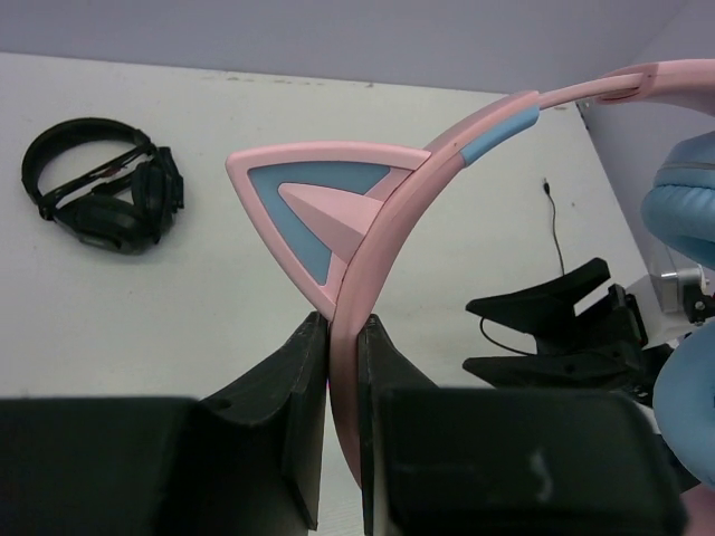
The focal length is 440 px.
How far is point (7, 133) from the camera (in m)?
0.557
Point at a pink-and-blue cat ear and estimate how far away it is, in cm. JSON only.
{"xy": [314, 195], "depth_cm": 11.9}
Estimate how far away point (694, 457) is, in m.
0.162
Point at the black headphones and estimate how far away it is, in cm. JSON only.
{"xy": [113, 223], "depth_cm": 48.1}
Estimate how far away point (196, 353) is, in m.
0.511
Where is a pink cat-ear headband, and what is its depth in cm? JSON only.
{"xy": [333, 207], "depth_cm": 11.9}
